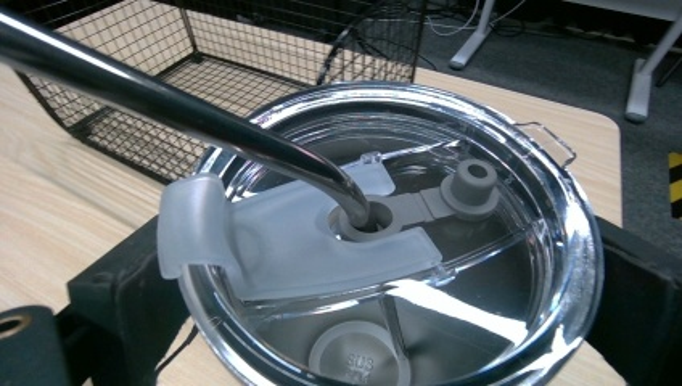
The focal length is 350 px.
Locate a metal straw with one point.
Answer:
(174,103)

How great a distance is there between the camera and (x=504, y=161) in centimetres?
9.4

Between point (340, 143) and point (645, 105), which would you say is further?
point (645, 105)

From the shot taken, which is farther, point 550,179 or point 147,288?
point 550,179

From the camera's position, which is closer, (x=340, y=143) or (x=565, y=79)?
(x=340, y=143)

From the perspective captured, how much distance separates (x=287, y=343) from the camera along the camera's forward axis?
2.62 inches

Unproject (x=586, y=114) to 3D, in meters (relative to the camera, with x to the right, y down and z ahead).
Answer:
(0.294, -0.093, 0.415)

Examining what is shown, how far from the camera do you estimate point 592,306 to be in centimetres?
6.5

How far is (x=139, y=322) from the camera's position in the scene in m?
0.060

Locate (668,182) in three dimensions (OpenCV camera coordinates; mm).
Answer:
(1112, -35, 1178)

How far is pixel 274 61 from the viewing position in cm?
48.9

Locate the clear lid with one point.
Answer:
(398, 234)

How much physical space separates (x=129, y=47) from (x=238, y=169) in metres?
0.552

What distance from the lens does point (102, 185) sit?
0.338 m

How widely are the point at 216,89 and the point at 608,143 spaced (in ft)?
1.521

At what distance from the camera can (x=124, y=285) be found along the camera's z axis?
5.6 centimetres

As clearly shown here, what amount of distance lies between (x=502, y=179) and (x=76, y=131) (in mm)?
443

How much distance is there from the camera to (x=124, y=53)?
508mm

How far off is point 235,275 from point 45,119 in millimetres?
480
